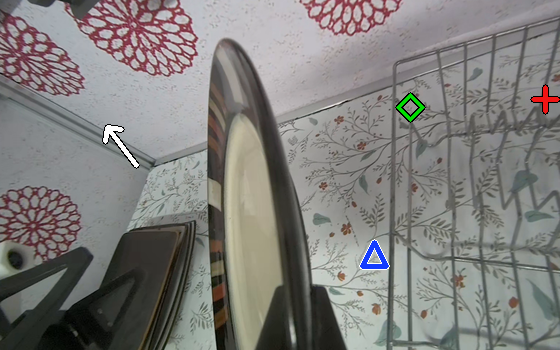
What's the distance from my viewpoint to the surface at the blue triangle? I'd estimate 321 millimeters.
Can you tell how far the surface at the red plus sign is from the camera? Depth: 272 millimeters.
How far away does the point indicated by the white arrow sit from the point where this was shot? Around 705 millimeters.
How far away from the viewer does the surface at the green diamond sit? Around 376 millimeters.
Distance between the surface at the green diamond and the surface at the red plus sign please 159 millimeters or so.
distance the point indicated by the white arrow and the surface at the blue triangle Just about 741 millimeters.
